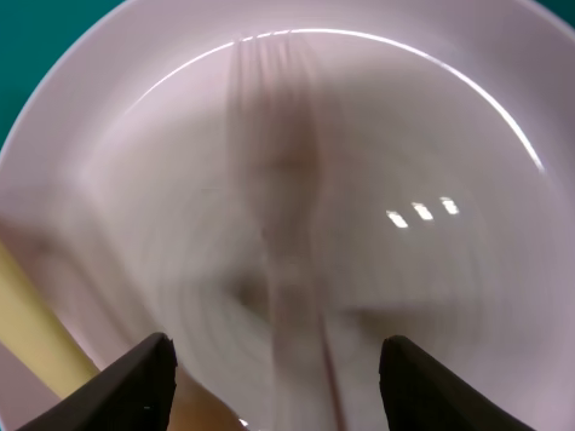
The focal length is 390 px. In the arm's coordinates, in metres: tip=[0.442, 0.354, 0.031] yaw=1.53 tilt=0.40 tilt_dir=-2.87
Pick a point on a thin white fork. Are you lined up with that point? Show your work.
Thin white fork: pixel (272, 136)
Spot straight below the gripper: (286, 321)
Error right in the image: about -0.004 m
Error up in the image: about 0.057 m
Image right, in the arm's axes = (cos(yaw), sin(yaw)) = (cos(1.53), sin(1.53)) = (0.041, 0.999)
Image up, in the arm's axes = (-sin(yaw), cos(yaw)) = (-0.999, 0.041)
Move = error right * image right + error up * image up = -0.004 * (0.041, 0.999) + 0.057 * (-0.999, 0.041) = (-0.057, -0.002) m
Target = tip + move = (0.442, 0.354) + (-0.057, -0.002) = (0.385, 0.352) m
Length of the move = sqrt((-0.057)^2 + (-0.002)^2) = 0.057 m
Lined up (within 0.02 m)? 0.057 >= 0.02, so no
